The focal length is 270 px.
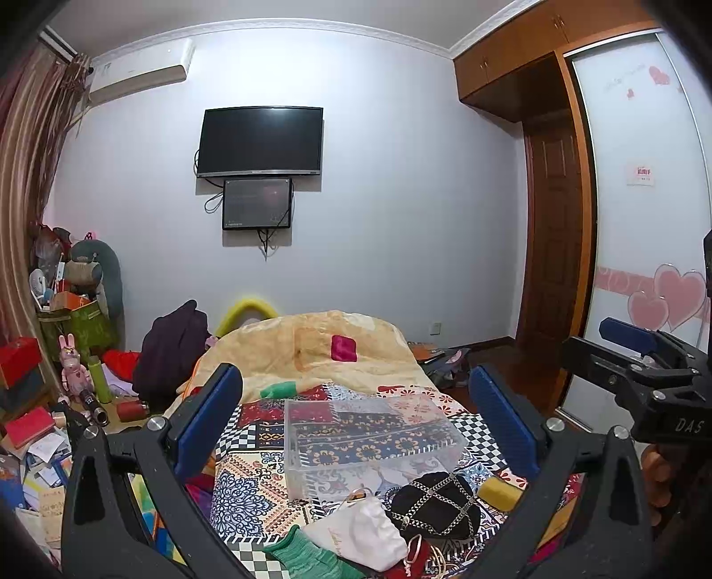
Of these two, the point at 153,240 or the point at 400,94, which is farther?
the point at 400,94

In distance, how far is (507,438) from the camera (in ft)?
0.248

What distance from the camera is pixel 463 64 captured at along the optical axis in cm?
151.1

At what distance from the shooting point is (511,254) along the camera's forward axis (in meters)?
2.078

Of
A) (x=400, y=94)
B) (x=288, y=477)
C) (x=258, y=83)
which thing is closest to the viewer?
(x=288, y=477)

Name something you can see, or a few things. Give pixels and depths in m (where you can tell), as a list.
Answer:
- yellow sponge (499, 492): 0.257 m
- patterned bedspread (249, 490): 0.284 m
- white drawstring pouch (358, 532)
- beige blanket (312, 352): 0.819 m
- clear plastic box (365, 439)
- magenta cloth (344, 348): 0.856 m

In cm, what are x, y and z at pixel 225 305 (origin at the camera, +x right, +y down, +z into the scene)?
(-79.4, 10.5, 152.2)

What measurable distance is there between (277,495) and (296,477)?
70 mm

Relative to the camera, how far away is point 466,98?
5.342 ft

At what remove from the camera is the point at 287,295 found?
63.93 inches

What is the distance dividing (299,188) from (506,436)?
162.5 cm

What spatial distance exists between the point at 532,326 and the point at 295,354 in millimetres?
2057

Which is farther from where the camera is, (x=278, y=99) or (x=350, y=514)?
(x=278, y=99)

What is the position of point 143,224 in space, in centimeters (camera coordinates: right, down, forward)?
(-130.2, -38.9, 126.9)

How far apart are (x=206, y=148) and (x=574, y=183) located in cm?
248.0

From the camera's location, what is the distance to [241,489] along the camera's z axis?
28.2cm

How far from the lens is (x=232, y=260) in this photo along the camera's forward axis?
1.488 m

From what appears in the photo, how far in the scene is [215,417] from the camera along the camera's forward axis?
0.084 meters
